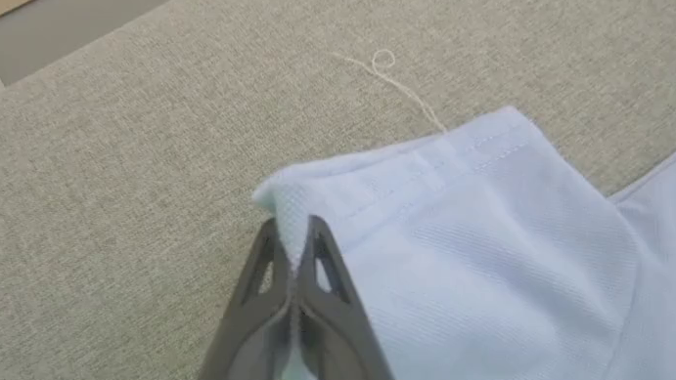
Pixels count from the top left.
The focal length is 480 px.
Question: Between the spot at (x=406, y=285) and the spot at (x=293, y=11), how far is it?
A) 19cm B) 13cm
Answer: B

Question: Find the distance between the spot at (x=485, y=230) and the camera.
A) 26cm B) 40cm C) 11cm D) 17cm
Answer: D

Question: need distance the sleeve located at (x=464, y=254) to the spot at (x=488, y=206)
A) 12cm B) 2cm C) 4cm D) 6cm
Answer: B

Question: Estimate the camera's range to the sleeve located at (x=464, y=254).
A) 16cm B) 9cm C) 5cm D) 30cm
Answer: A

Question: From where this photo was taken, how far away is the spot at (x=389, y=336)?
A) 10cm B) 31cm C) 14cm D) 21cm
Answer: C

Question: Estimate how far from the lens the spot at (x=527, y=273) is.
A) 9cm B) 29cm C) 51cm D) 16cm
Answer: D

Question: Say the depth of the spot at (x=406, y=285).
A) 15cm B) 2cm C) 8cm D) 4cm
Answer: A

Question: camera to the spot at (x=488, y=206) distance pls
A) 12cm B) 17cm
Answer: B

